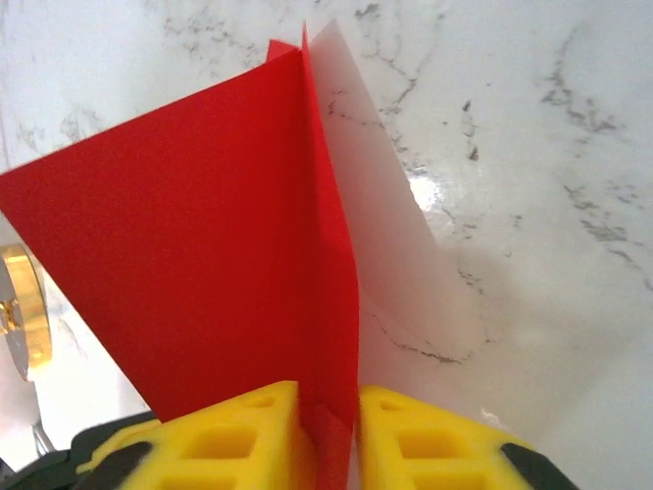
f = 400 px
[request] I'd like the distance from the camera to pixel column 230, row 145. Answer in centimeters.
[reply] Pixel column 230, row 145 is at a depth of 10.3 cm.
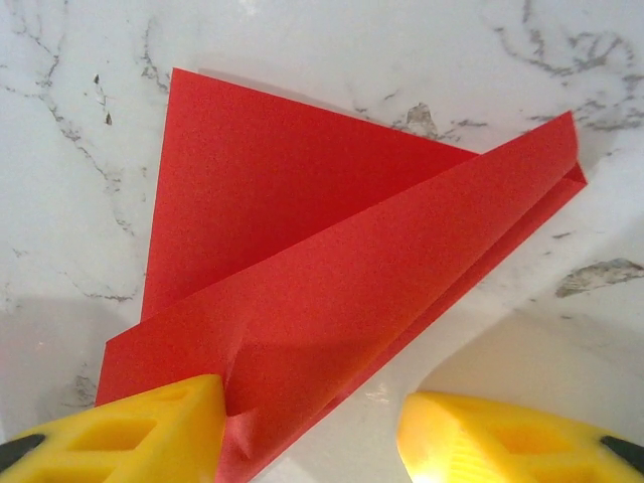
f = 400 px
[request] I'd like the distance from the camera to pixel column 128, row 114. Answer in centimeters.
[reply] Pixel column 128, row 114 is at a depth of 9.9 cm.
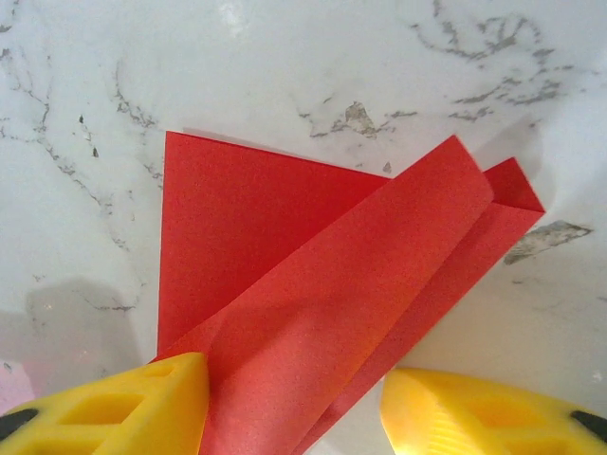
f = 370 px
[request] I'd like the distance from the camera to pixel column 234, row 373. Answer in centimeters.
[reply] Pixel column 234, row 373 is at a depth of 8.8 cm.
